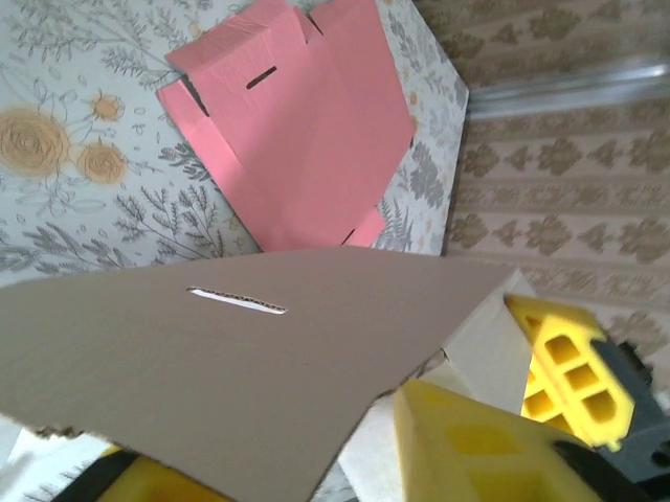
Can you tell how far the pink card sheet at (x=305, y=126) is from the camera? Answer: 39.9 centimeters.
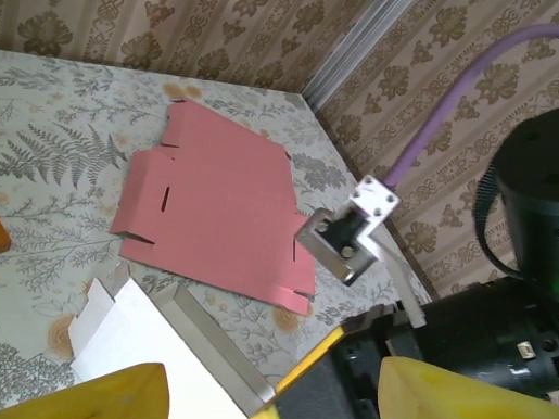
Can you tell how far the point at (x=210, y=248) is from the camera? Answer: 51.9 centimeters.
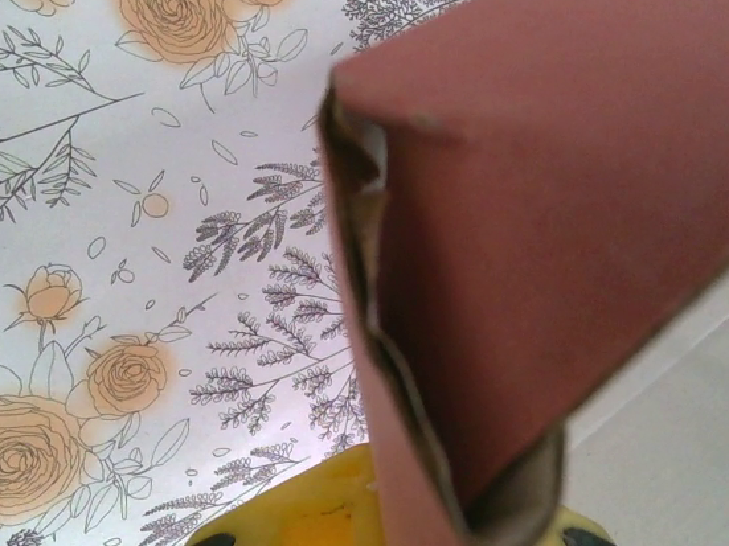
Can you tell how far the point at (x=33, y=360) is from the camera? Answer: 17.9 centimeters.
